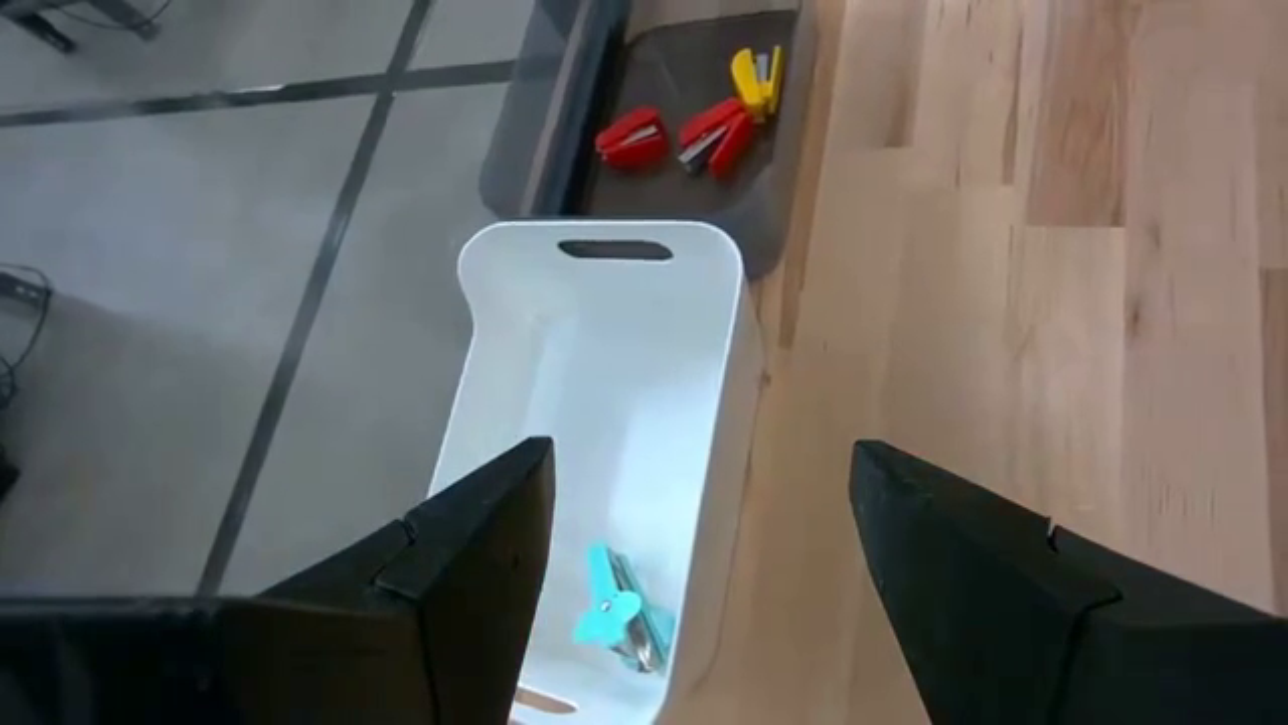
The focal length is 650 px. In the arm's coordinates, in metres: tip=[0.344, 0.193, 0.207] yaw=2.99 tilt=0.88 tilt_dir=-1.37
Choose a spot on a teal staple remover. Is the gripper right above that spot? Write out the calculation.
Teal staple remover: pixel (620, 617)
Going straight down, the gripper lands at: (857, 606)
Error right in the image ≈ -0.087 m
Error up in the image ≈ -0.004 m
Image right, in the arm's axes = (cos(yaw), sin(yaw)) = (cos(2.99), sin(2.99)) = (-0.989, 0.151)
Image up, in the arm's axes = (-sin(yaw), cos(yaw)) = (-0.151, -0.989)
Move = error right × image right + error up × image up = -0.087 × (-0.989, 0.151) + (-0.004) × (-0.151, -0.989) = (0.087, -0.009) m
Goal = tip + move = (0.344, 0.193) + (0.087, -0.009) = (0.431, 0.184) m
Length of the move = √(0.087² + (-0.009)²) = 0.087 m
Lined up (within 0.02 m)? 0.087 ≥ 0.02, so no
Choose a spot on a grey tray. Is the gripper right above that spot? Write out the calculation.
Grey tray: pixel (685, 121)
Going straight down, the gripper lands at: (857, 606)
Error right in the image ≈ -0.057 m
Error up in the image ≈ 0.266 m
Image right, in the arm's axes = (cos(yaw), sin(yaw)) = (cos(2.99), sin(2.99)) = (-0.989, 0.151)
Image up, in the arm's axes = (-sin(yaw), cos(yaw)) = (-0.151, -0.989)
Move = error right × image right + error up × image up = -0.057 × (-0.989, 0.151) + 0.266 × (-0.151, -0.989) = (0.016, -0.272) m
Goal = tip + move = (0.344, 0.193) + (0.016, -0.272) = (0.360, -0.079) m
Length of the move = √(0.016² + (-0.272)²) = 0.272 m
Lined up (within 0.02 m)? 0.272 ≥ 0.02, so no
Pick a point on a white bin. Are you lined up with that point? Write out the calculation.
White bin: pixel (604, 504)
Going straight down, the gripper lands at: (857, 606)
Error right in the image ≈ -0.112 m
Error up in the image ≈ 0.052 m
Image right, in the arm's axes = (cos(yaw), sin(yaw)) = (cos(2.99), sin(2.99)) = (-0.989, 0.151)
Image up, in the arm's axes = (-sin(yaw), cos(yaw)) = (-0.151, -0.989)
Move = error right × image right + error up × image up = -0.112 × (-0.989, 0.151) + 0.052 × (-0.151, -0.989) = (0.103, -0.068) m
Goal = tip + move = (0.344, 0.193) + (0.103, -0.068) = (0.447, 0.125) m
Length of the move = √(0.103² + (-0.068)²) = 0.123 m
Lined up (within 0.02 m)? 0.123 ≥ 0.02, so no
